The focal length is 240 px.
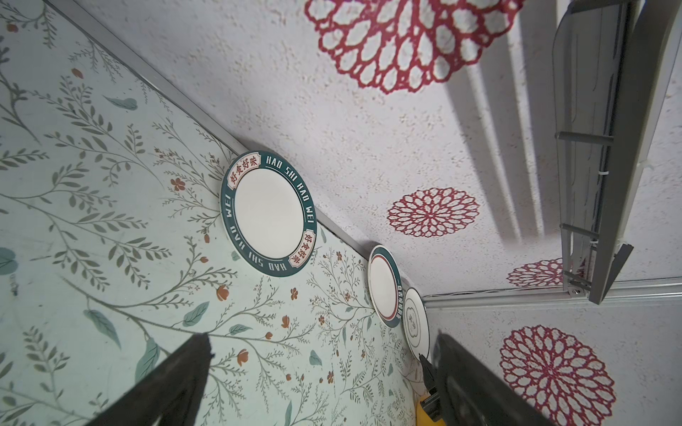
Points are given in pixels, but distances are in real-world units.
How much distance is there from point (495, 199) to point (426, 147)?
18.5 cm

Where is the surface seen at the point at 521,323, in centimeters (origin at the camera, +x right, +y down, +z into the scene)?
(58.1, 30.3, 68.3)

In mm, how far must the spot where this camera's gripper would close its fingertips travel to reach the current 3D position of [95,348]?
210

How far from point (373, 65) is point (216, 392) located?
37.7cm

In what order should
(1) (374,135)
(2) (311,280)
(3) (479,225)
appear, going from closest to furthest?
1. (1) (374,135)
2. (2) (311,280)
3. (3) (479,225)

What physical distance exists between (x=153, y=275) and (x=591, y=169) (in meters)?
0.432

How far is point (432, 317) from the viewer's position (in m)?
0.836

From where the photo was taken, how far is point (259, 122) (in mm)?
357

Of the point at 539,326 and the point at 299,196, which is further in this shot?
the point at 539,326

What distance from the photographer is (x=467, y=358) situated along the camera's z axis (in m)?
0.074

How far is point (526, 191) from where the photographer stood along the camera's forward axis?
398mm

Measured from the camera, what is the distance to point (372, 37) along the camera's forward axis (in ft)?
0.828

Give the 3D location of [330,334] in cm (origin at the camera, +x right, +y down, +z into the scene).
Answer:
(1.7, 19.7, 40.5)

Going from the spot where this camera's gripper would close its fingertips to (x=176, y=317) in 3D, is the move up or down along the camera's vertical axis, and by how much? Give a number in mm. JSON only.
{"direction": "down", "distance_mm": 49}

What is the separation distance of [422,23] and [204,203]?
0.989 ft

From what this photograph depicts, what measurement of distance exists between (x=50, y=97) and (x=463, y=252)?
73.3 cm

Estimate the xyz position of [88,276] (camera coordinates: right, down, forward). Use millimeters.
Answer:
(-193, 51, 197)

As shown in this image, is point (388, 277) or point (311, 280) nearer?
point (311, 280)

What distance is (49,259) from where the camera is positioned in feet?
0.601

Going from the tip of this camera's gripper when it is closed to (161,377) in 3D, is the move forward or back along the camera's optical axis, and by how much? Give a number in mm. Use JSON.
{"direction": "back", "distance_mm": 24}

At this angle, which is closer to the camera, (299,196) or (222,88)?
(222,88)

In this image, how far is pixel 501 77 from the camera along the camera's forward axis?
267 millimetres

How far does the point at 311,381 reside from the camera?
0.350m

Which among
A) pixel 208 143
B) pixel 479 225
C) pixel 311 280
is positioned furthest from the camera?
pixel 479 225

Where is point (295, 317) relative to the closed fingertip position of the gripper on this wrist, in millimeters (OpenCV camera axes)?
(-37, 98, 262)

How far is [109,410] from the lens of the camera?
6.3 cm

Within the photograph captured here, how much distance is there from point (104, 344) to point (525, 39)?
18.30 inches
